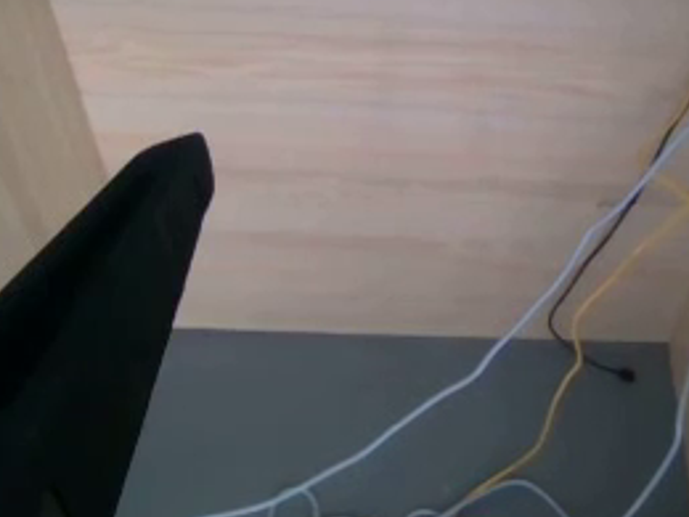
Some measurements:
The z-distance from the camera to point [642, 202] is 104.6 cm.
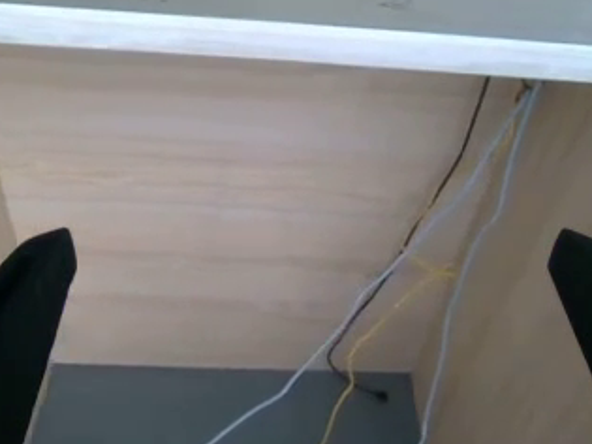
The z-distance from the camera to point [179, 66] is 86.1 cm.
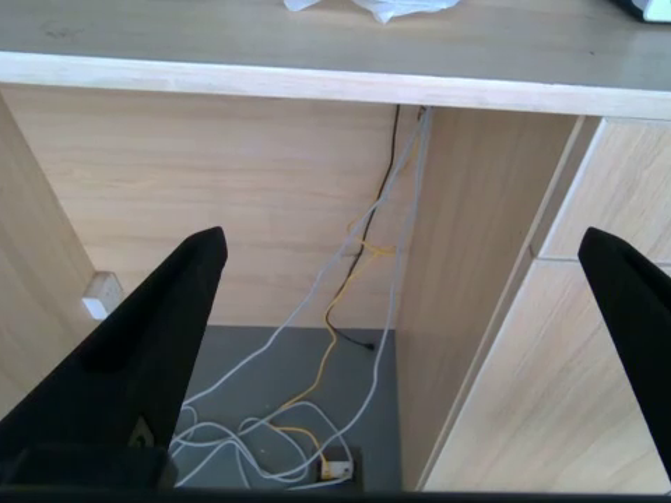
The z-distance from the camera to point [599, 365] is 47.4 cm.
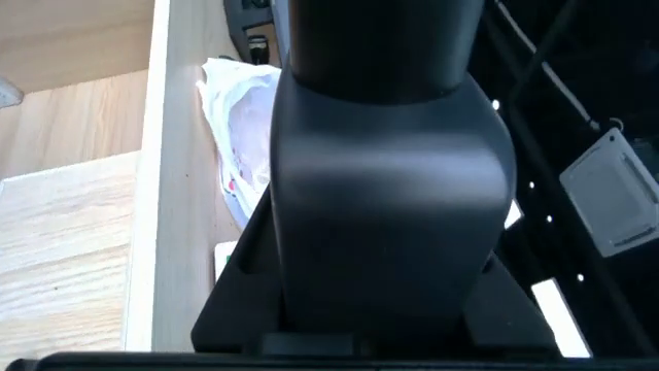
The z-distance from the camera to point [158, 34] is 37.6 cm.
